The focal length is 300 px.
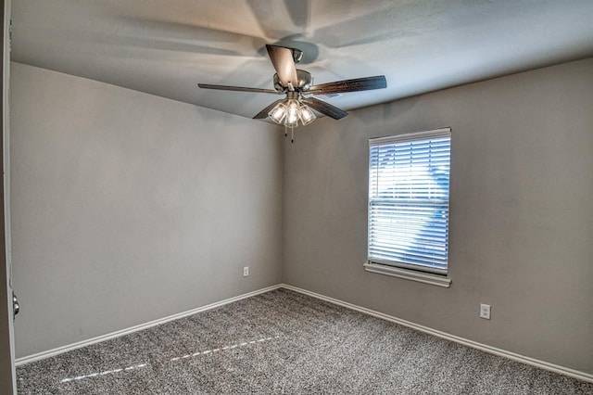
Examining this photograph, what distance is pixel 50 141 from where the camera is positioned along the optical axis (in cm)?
246

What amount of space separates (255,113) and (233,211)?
4.09 feet

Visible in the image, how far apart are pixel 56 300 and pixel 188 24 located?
2.42 meters

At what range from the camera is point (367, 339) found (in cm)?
278

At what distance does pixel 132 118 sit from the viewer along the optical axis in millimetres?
2898

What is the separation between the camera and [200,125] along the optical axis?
3408 mm

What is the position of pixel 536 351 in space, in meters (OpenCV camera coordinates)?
(1.90, 1.22, 2.39)

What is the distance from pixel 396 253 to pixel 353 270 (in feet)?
1.89

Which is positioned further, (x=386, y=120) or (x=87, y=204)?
(x=386, y=120)

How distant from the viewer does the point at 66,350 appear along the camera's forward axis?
252cm

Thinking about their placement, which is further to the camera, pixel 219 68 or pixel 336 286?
pixel 336 286

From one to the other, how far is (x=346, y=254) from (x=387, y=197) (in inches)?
33.9

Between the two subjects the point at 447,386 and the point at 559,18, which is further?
the point at 447,386

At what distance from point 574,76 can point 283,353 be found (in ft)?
10.1

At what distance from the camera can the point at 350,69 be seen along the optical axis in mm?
2420

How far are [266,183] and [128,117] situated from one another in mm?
1817

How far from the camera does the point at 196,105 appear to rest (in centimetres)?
335

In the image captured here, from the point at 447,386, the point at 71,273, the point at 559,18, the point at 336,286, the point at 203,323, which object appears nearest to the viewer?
the point at 559,18

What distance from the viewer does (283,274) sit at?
435 cm

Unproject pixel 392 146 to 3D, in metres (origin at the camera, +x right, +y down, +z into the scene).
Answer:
(1.02, -0.54, 3.23)

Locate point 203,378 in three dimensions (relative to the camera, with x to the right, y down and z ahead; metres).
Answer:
(-0.68, 1.31, 2.19)

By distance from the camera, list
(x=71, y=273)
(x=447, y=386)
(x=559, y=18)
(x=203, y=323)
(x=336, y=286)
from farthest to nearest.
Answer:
1. (x=336, y=286)
2. (x=203, y=323)
3. (x=71, y=273)
4. (x=447, y=386)
5. (x=559, y=18)

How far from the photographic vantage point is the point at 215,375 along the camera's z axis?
223 centimetres
